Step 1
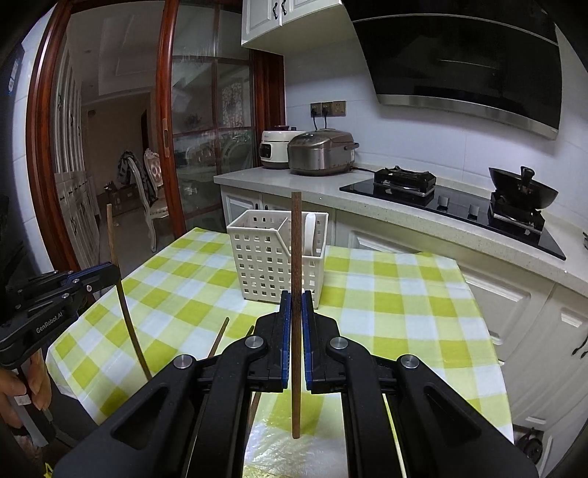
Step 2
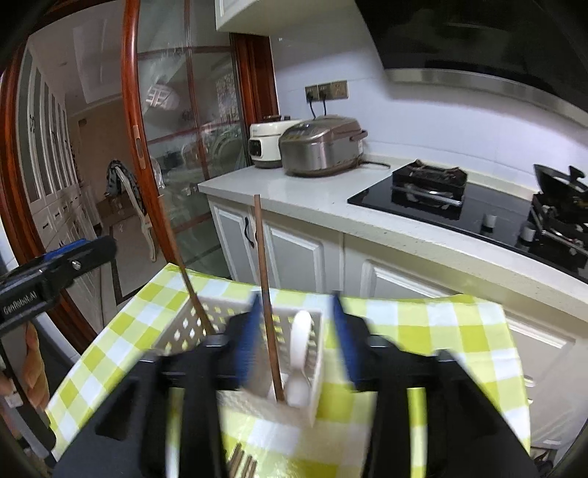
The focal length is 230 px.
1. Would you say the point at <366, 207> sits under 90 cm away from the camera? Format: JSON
{"result": true}
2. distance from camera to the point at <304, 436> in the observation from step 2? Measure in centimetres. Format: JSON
{"result_cm": 20.0}
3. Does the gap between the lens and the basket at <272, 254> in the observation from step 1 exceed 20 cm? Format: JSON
{"result": true}
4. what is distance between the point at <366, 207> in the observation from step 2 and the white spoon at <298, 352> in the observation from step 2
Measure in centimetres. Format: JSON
{"result_cm": 40.7}
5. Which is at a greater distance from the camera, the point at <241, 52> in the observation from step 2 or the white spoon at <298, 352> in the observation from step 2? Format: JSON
{"result": "point at <241, 52> in the observation from step 2"}
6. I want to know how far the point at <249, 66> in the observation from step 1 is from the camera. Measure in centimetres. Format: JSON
{"result_cm": 122.4}
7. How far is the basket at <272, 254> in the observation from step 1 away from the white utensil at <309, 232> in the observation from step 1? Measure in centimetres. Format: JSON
{"result_cm": 7.6}
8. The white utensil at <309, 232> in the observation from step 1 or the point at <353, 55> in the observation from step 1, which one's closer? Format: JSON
{"result": "white utensil at <309, 232> in the observation from step 1"}
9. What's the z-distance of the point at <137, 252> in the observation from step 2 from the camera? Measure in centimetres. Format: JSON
{"result_cm": 231.7}
